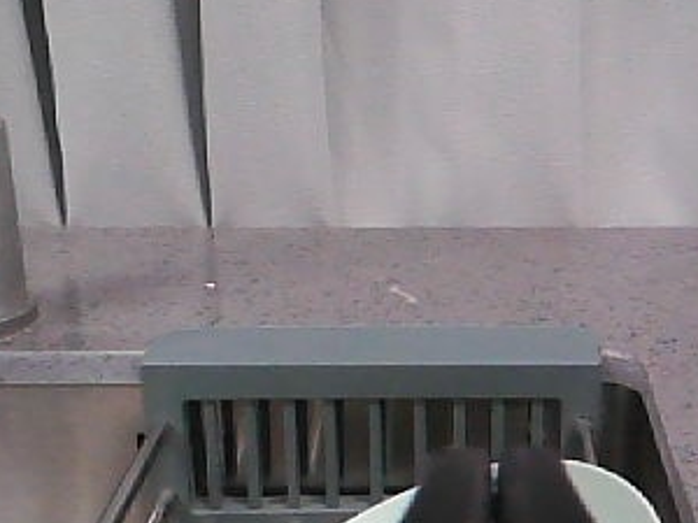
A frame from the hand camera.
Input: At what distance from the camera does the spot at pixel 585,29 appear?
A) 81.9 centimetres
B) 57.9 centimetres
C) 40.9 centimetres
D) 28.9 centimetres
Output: B
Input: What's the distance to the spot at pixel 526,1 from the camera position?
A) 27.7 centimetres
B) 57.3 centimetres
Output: B
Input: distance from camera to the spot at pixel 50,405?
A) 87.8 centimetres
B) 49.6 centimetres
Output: B
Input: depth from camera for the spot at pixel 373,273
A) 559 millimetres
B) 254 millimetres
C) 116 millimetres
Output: A
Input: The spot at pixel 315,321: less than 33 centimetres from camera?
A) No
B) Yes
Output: A
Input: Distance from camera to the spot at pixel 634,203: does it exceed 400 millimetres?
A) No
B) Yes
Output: B
